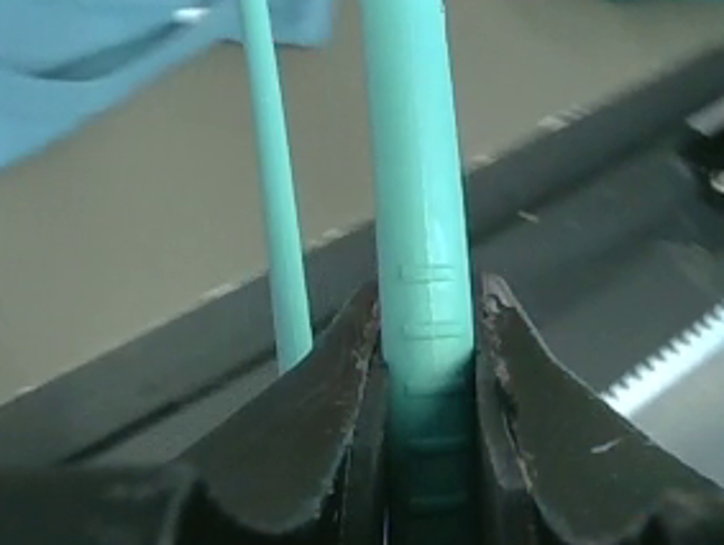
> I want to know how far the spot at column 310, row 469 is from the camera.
0.080m
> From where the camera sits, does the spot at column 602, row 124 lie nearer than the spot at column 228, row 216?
No
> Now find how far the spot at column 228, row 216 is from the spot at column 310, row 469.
0.443m
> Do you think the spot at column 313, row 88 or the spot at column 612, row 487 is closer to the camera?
The spot at column 612, row 487
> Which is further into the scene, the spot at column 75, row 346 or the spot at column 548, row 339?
The spot at column 548, row 339
